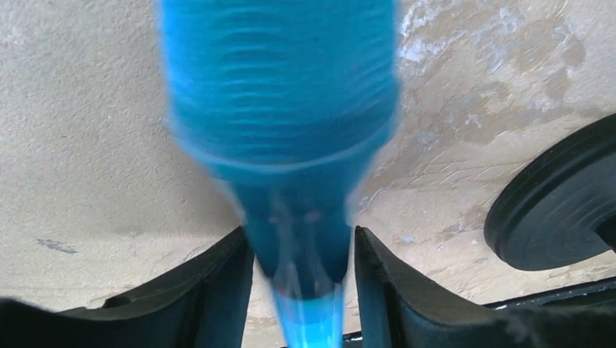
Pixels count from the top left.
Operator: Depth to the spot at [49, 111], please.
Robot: 9.9 cm
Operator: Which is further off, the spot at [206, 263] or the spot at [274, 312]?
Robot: the spot at [274, 312]
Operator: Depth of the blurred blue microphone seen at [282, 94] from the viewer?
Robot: 10.2 cm
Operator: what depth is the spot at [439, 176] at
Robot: 15.1 cm
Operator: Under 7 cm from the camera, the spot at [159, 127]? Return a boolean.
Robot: false
